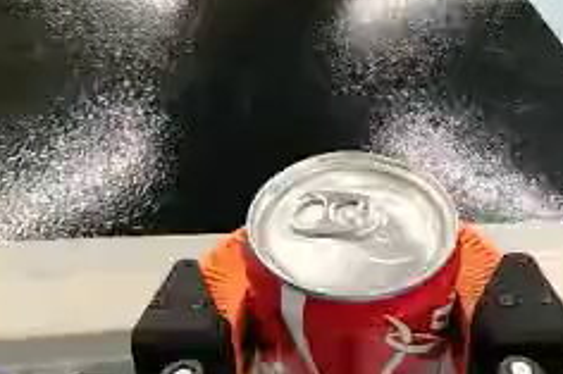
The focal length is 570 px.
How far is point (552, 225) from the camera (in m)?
0.325
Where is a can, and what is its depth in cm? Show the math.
Pixel: (349, 232)
Edges: (258, 332), (444, 332)
Span in pixels = 444 - 258 = 186 px
True span ~ 4.7 cm
Depth = focal length * true span / span in pixels = 570 * 4.7 / 186 = 14.4 cm
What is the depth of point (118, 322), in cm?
23.1
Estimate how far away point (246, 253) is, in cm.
14.4
